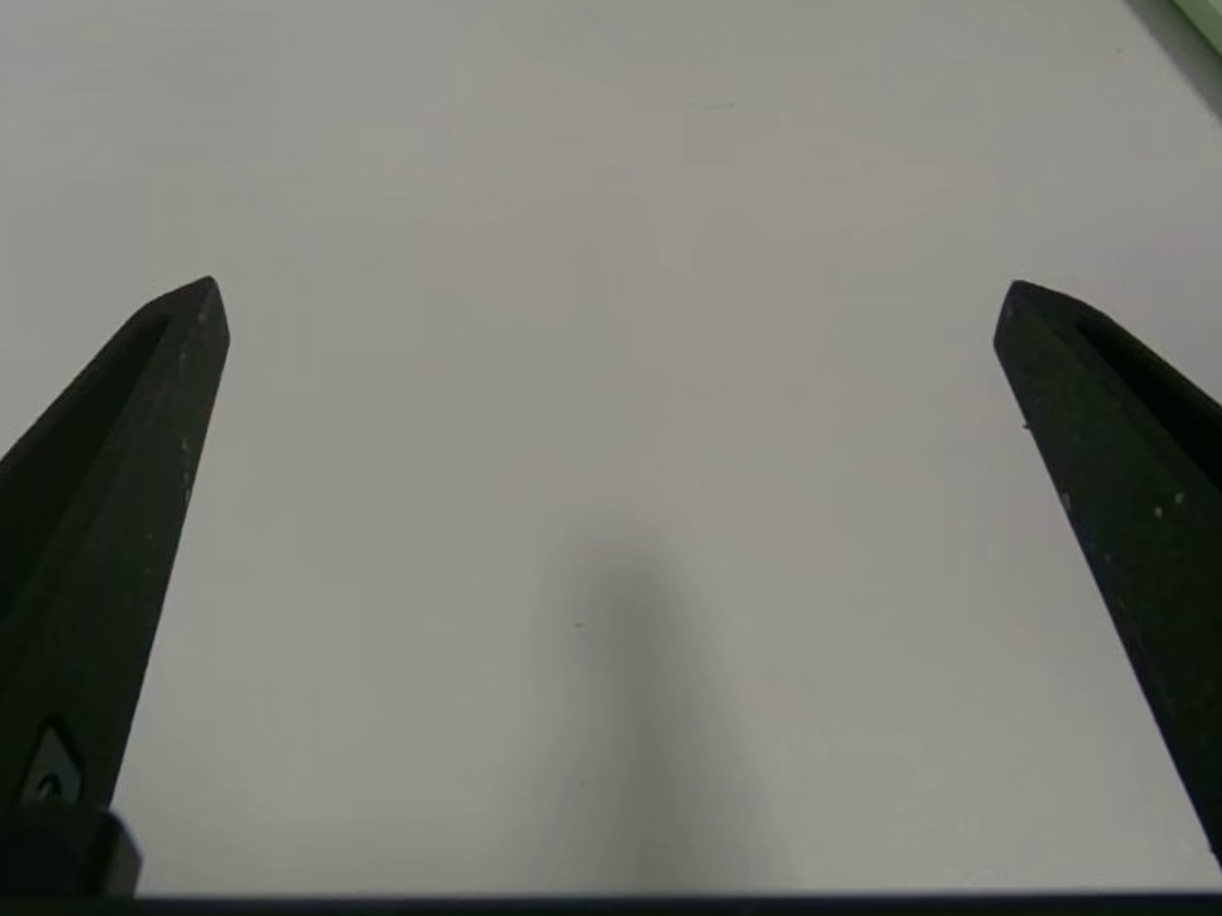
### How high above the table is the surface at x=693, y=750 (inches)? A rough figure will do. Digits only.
0

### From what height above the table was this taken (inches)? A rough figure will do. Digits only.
7

